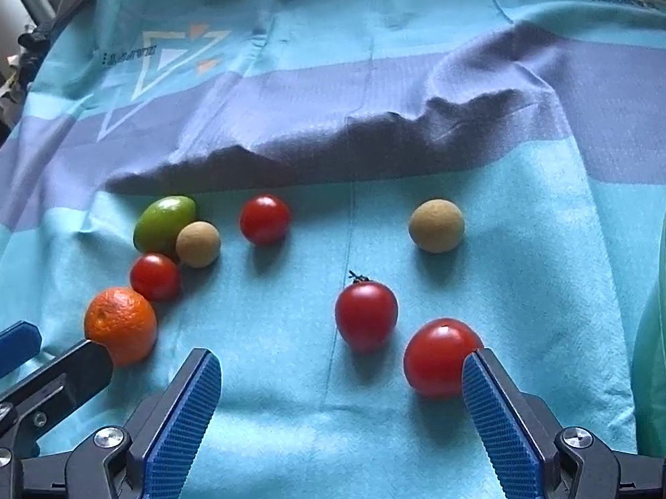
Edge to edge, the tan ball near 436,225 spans 2.7cm.
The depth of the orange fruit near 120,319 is 18.7cm.
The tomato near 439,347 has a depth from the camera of 14.9cm.
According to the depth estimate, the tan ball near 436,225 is 19.2cm from the camera.
